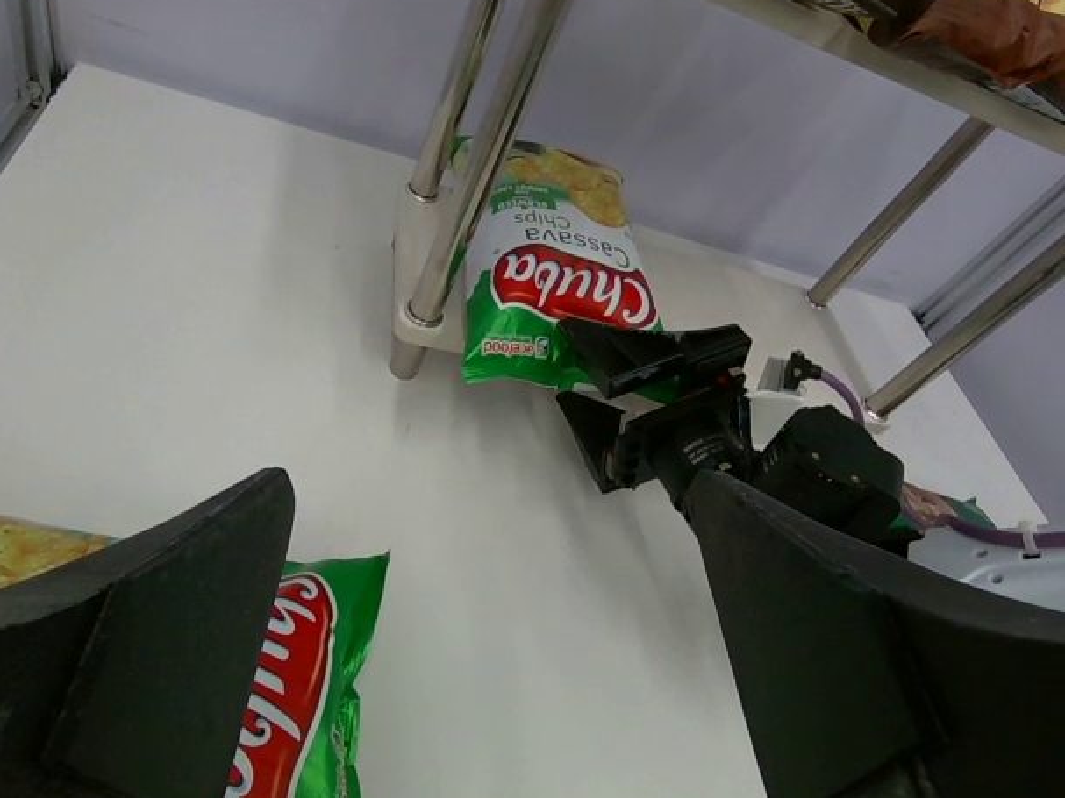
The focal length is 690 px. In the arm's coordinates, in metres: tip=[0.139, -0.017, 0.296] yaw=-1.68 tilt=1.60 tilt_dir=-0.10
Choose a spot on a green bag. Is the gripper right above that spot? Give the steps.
Green bag: pixel (295, 758)
Where the gripper would land: (324, 753)
Offset right in the picture ≈ -0.013 m
Offset up in the picture ≈ -0.004 m
Picture right, in the arm's axes = (cos(yaw), sin(yaw)) = (cos(-1.68), sin(-1.68)) = (-0.109, -0.994)
Picture up, in the arm's axes = (-sin(yaw), cos(yaw)) = (0.994, -0.109)
Move = offset right × picture right + offset up × picture up = -0.013 × (-0.109, -0.994) + (-0.004) × (0.994, -0.109) = (-0.003, 0.013) m
New position = tip + move = (0.139, -0.017) + (-0.003, 0.013) = (0.136, -0.004) m
Length of the move = √((-0.003)² + 0.013²) = 0.013 m
Lined up (within 0.02 m)? 0.013 < 0.02, so yes
